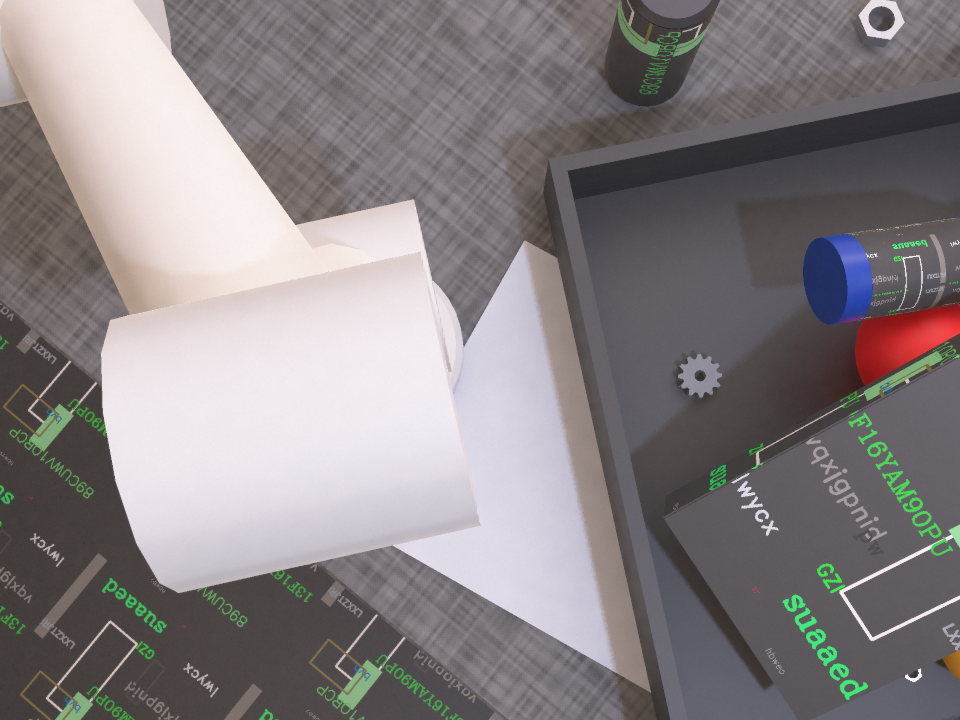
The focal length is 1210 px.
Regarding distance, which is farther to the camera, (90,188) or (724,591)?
(724,591)

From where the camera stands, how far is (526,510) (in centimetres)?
74.9

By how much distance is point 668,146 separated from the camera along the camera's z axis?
70.0cm

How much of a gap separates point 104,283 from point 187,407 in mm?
477

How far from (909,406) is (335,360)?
1.315 feet

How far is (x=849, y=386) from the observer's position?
75.3 cm

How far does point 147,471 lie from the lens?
0.324 m

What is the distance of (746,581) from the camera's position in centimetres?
67.1

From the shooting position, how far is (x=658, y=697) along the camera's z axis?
0.697 meters

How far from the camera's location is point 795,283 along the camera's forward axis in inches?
29.99

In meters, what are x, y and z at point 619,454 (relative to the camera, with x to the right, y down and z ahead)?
(0.078, 0.053, 0.678)

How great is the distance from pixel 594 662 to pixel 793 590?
0.138m

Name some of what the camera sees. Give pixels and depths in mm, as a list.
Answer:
- gear (707,376): 746 mm

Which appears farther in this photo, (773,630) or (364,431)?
(773,630)

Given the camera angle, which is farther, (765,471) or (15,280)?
(15,280)

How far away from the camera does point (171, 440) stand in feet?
1.066

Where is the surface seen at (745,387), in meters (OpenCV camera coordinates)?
(0.165, 0.017, 0.754)

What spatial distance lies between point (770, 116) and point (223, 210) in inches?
15.90
